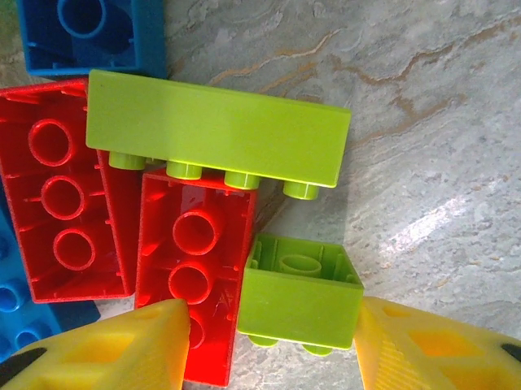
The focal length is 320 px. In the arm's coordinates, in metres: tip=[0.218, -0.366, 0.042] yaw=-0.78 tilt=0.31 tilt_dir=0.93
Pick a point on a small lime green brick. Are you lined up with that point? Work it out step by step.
Small lime green brick: pixel (299, 296)
Where the gripper would land: (269, 315)
Error right in the picture ≈ 0.009 m
Error up in the picture ≈ 0.010 m
Picture right, in the arm's axes = (cos(yaw), sin(yaw)) = (cos(-0.78), sin(-0.78)) = (0.711, -0.703)
Picture up, in the arm's axes = (-sin(yaw), cos(yaw)) = (0.703, 0.711)
Move = error right × picture right + error up × picture up = 0.009 × (0.711, -0.703) + 0.010 × (0.703, 0.711) = (0.013, 0.001) m
Target = tip + move = (0.218, -0.366) + (0.013, 0.001) = (0.231, -0.365) m
Distance to move = √(0.013² + 0.001²) = 0.013 m
Lined up (within 0.02 m)? 0.013 < 0.02, so yes
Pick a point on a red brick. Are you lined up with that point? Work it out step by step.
Red brick: pixel (191, 260)
Where the gripper would land: (269, 315)
Error right in the picture ≈ -0.023 m
Error up in the picture ≈ 0.015 m
Picture right, in the arm's axes = (cos(yaw), sin(yaw)) = (cos(-0.78), sin(-0.78)) = (0.711, -0.703)
Picture up, in the arm's axes = (-sin(yaw), cos(yaw)) = (0.703, 0.711)
Move = error right × picture right + error up × picture up = -0.023 × (0.711, -0.703) + 0.015 × (0.703, 0.711) = (-0.006, 0.027) m
Target = tip + move = (0.218, -0.366) + (-0.006, 0.027) = (0.212, -0.339) m
Distance to move = √((-0.006)² + 0.027²) = 0.028 m
Lined up (within 0.02 m)? 0.028 ≥ 0.02, so no
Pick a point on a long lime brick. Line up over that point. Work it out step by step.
Long lime brick: pixel (216, 130)
Where the gripper would land: (269, 315)
Error right in the picture ≈ -0.012 m
Error up in the picture ≈ 0.053 m
Picture right, in the arm's axes = (cos(yaw), sin(yaw)) = (cos(-0.78), sin(-0.78)) = (0.711, -0.703)
Picture up, in the arm's axes = (-sin(yaw), cos(yaw)) = (0.703, 0.711)
Move = error right × picture right + error up × picture up = -0.012 × (0.711, -0.703) + 0.053 × (0.703, 0.711) = (0.029, 0.046) m
Target = tip + move = (0.218, -0.366) + (0.029, 0.046) = (0.247, -0.320) m
Distance to move = √(0.029² + 0.046²) = 0.054 m
Lined up already (within 0.02 m)? 0.054 ≥ 0.02, so no
